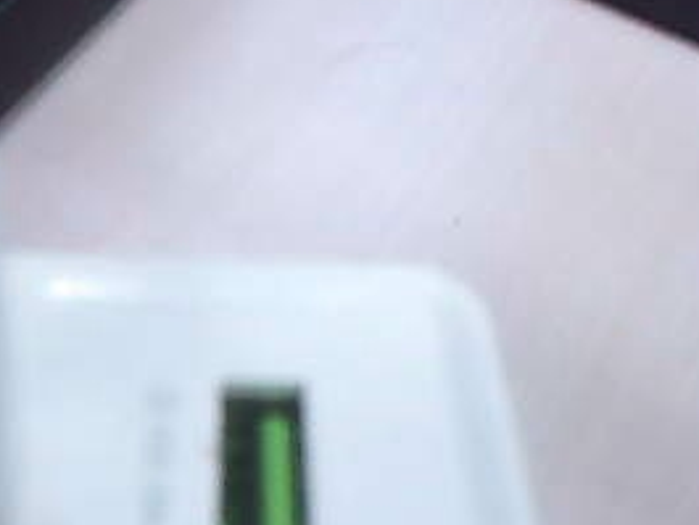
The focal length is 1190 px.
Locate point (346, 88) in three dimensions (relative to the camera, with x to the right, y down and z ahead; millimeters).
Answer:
(-1, -45, 309)

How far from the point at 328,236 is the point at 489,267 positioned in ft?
0.12

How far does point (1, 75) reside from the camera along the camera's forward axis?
25.4cm

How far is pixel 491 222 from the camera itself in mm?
288

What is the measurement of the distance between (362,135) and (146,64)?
0.184 feet

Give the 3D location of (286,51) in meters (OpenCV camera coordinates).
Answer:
(-0.017, -0.055, 0.313)

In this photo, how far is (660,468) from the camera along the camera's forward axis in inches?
9.75

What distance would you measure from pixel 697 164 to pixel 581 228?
0.173ft

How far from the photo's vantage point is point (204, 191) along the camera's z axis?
0.27 metres

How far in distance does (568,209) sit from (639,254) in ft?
0.07

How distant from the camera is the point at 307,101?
11.84 inches

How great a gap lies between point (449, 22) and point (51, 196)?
141 millimetres

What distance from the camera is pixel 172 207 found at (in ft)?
0.85

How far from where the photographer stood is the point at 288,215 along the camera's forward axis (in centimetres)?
26.9

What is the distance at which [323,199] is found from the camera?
27.6 cm

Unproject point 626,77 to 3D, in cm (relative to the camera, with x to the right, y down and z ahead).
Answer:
(7.8, -5.2, 35.0)

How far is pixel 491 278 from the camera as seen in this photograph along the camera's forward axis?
27.4 cm
